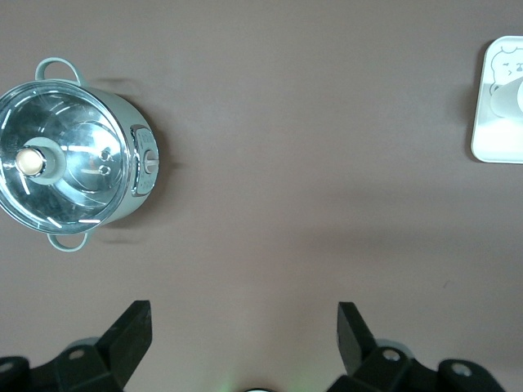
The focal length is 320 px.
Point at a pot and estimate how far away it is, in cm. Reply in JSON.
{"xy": [78, 149], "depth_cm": 57.6}
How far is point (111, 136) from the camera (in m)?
0.57
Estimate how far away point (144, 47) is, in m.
0.59
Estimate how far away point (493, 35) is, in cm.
56.3
